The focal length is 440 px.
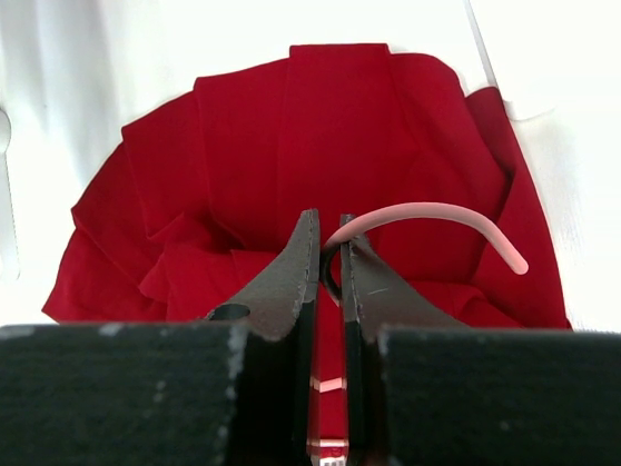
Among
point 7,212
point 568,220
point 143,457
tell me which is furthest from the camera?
point 7,212

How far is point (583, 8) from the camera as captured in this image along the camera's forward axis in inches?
10.93

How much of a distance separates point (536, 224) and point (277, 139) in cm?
20.2

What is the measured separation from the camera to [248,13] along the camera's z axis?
0.412 meters

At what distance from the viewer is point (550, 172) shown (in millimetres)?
279

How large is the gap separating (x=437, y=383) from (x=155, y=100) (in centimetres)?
46.1

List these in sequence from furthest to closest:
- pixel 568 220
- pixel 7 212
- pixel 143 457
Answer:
pixel 7 212 > pixel 568 220 > pixel 143 457

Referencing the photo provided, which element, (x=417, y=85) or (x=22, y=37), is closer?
(x=417, y=85)

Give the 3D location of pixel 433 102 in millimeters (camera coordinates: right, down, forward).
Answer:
(86, -91, 299)

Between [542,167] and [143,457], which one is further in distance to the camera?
[542,167]

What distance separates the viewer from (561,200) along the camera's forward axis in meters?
0.275

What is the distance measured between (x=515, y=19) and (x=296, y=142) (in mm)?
181

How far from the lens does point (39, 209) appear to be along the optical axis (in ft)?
1.708

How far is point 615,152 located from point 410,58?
15.2 cm

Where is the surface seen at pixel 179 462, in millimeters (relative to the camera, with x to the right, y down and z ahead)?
(-11, 19, 36)

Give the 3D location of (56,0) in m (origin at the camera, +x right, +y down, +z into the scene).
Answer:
(-0.300, -0.275, 0.520)

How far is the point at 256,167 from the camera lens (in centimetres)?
35.9

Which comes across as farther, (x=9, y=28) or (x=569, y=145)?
(x=9, y=28)

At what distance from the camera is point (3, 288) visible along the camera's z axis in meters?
0.539

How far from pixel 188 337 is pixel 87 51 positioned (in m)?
0.557

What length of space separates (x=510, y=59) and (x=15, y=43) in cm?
58.8

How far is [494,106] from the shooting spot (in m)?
0.285

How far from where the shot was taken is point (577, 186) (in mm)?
271
